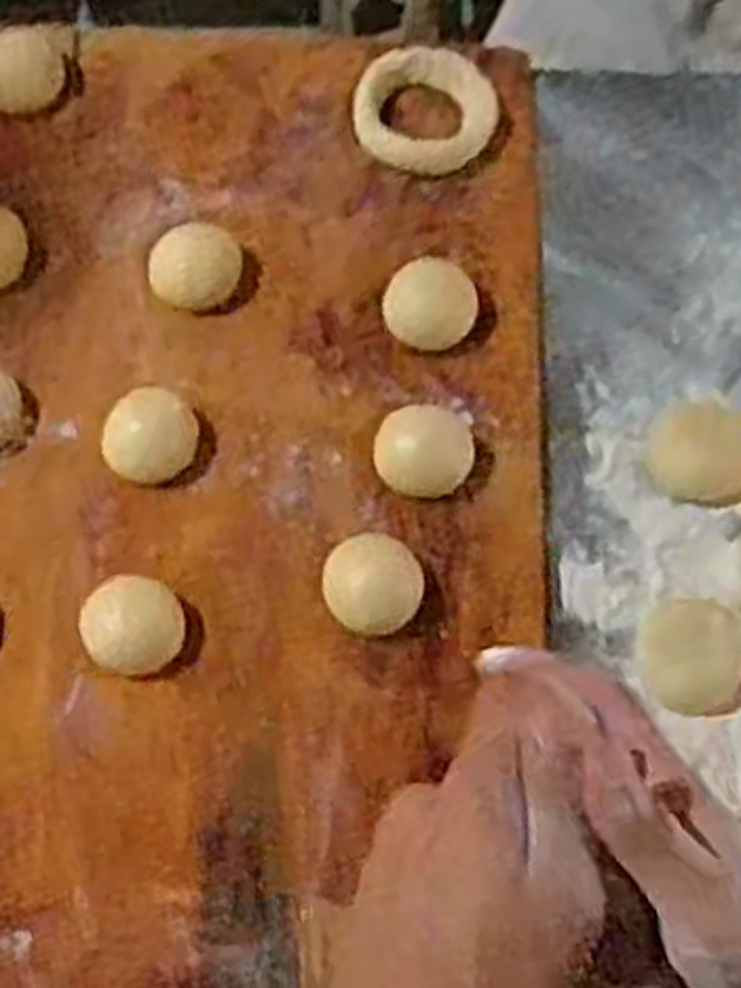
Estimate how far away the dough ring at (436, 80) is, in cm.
67.2
